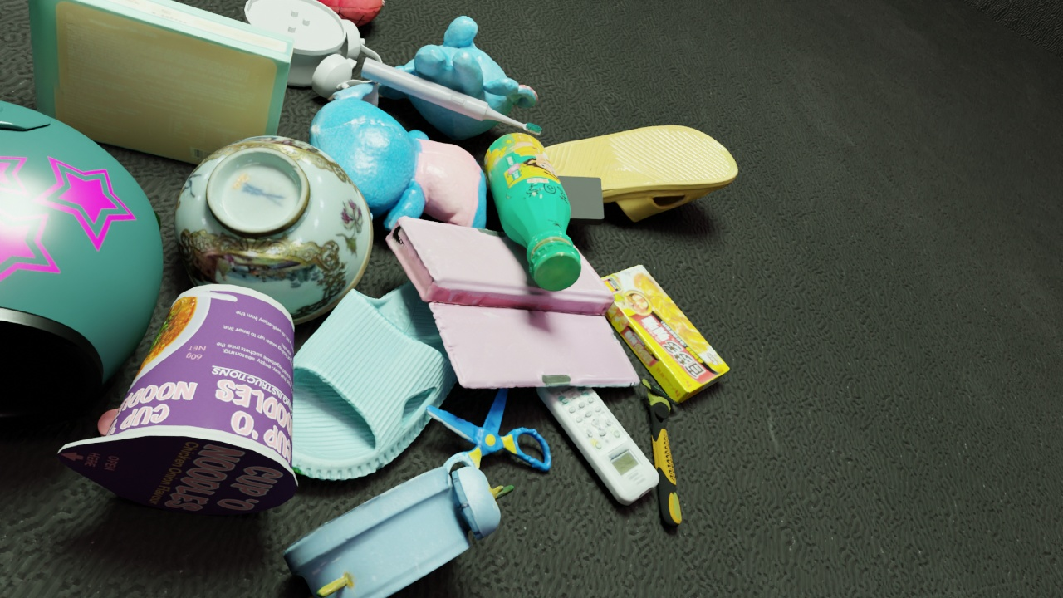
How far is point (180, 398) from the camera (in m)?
0.443
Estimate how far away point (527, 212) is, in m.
0.692
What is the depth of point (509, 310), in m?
0.681
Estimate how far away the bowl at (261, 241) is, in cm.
60.4
